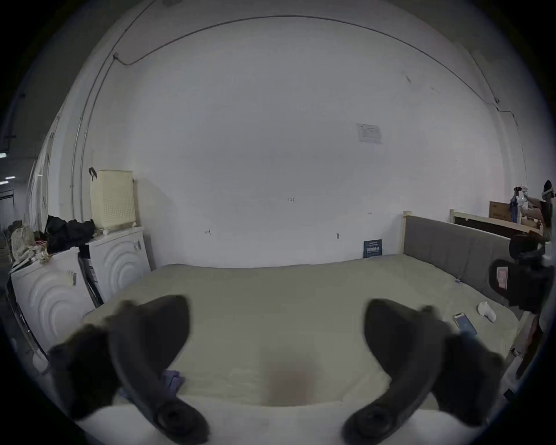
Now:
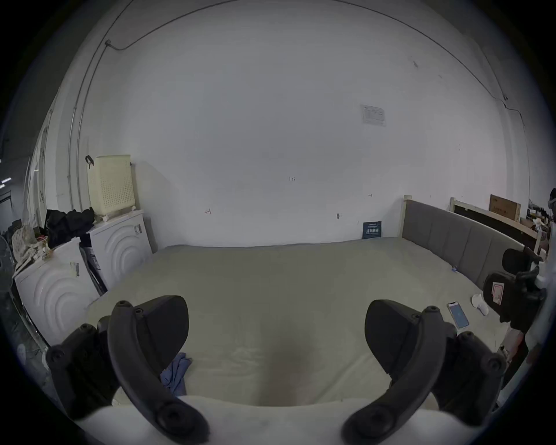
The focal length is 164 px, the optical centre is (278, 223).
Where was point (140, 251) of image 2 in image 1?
[139, 267]
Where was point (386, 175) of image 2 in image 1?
[384, 192]
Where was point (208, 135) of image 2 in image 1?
[209, 155]
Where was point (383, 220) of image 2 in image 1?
[383, 238]
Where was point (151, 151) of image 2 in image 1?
[153, 168]
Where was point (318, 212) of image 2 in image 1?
[318, 232]
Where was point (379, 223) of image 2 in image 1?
[379, 241]
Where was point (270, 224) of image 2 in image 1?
[269, 245]
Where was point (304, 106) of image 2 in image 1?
[302, 127]
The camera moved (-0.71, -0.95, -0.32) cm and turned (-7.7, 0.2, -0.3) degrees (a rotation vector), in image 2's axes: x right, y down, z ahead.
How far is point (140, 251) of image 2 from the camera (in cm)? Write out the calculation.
Match in image 1: (139, 267)
Lens distortion: too large to triangulate
Depth by eye ≈ 100.0 cm
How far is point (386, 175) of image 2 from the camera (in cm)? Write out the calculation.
Match in image 1: (384, 192)
Lens distortion: too large to triangulate
Depth by eye ≈ 106.8 cm
